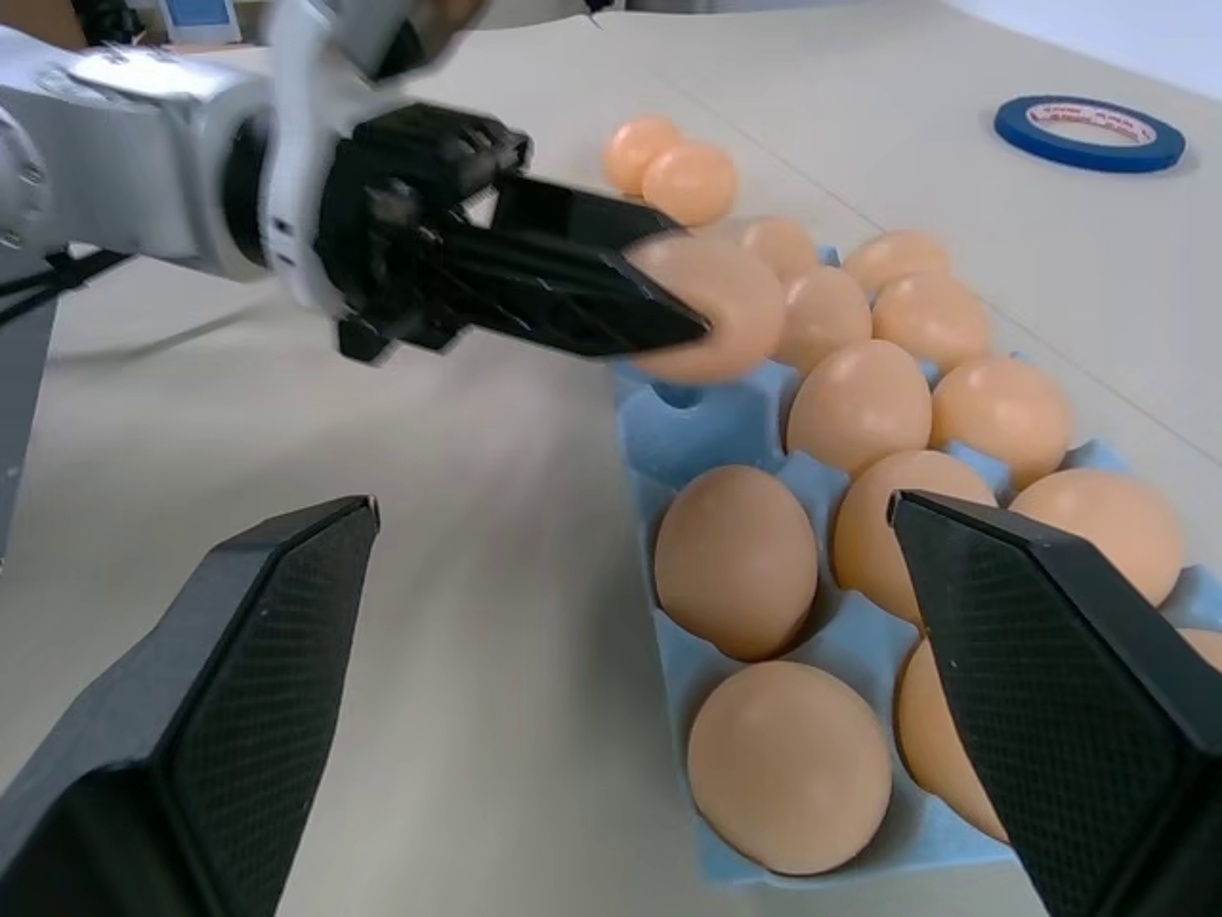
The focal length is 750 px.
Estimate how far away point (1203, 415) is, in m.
0.29
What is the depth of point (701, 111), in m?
0.52
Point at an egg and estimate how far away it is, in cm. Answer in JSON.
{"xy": [787, 749], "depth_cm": 14.8}
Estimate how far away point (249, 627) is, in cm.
6.6
